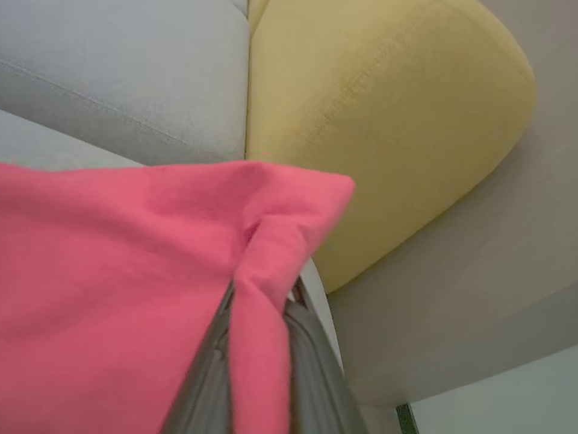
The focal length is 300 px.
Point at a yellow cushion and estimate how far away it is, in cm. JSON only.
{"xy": [391, 80], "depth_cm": 35.0}
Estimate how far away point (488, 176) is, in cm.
47.3
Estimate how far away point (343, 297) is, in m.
0.676
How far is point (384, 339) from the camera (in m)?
0.550
